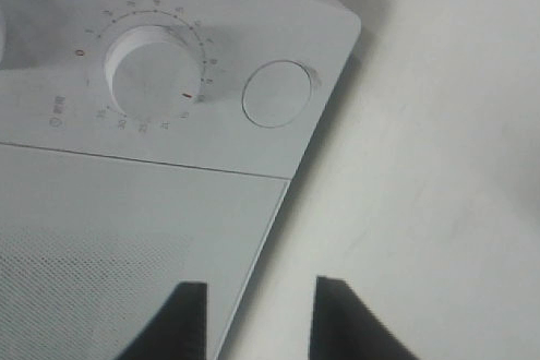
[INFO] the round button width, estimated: 3.4 cm
